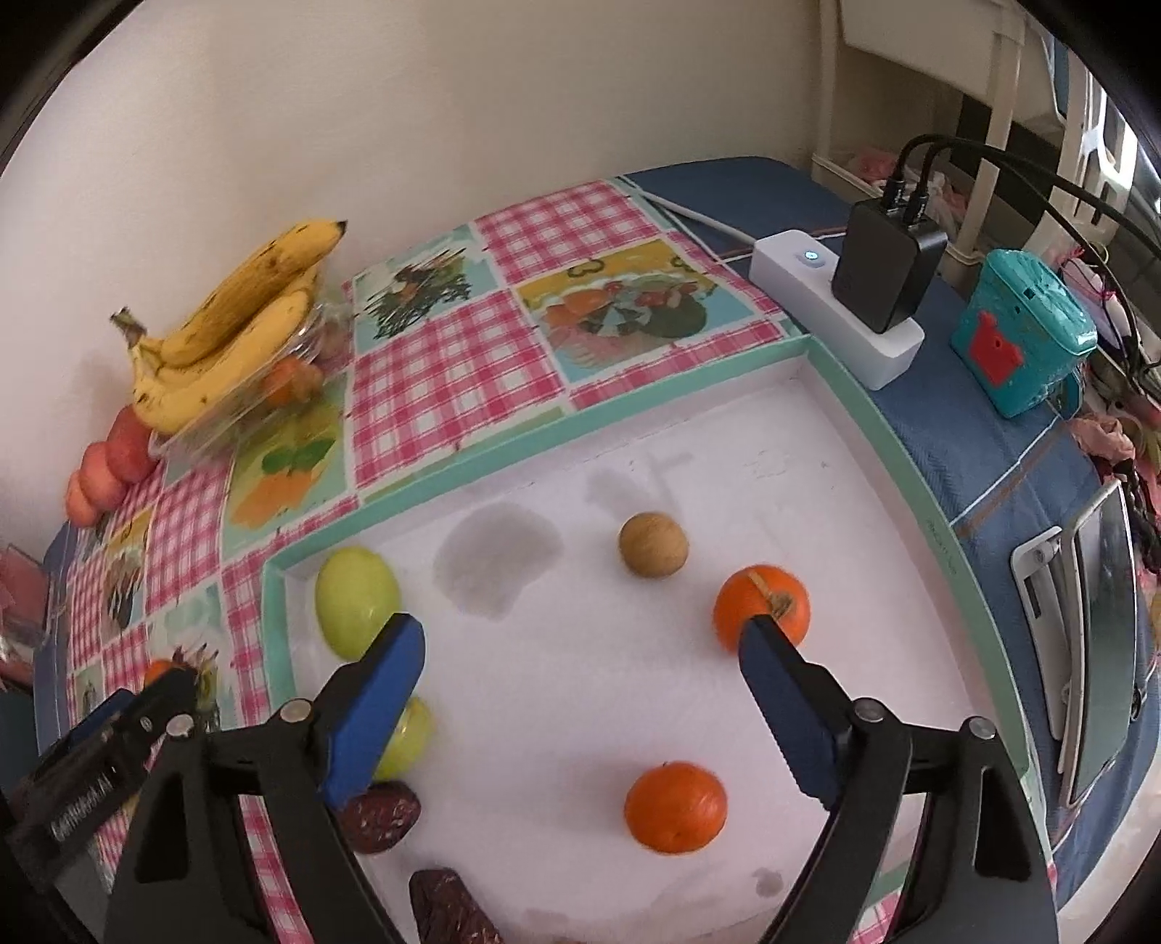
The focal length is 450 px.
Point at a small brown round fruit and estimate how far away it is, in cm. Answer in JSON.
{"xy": [654, 545], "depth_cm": 16.1}
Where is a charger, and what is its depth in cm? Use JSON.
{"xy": [889, 260], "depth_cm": 14.9}
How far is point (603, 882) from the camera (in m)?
0.127
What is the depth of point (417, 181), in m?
0.290
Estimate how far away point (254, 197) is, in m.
0.232
